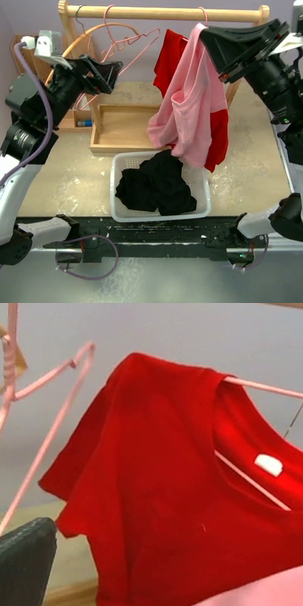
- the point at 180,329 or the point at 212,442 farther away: the point at 180,329
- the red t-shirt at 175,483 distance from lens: 512 mm
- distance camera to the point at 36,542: 138 mm
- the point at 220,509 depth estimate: 481 mm
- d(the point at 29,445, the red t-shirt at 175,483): 310 mm
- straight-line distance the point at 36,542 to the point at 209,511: 369 mm
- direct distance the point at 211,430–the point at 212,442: 12 mm
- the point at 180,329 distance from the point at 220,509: 338 mm
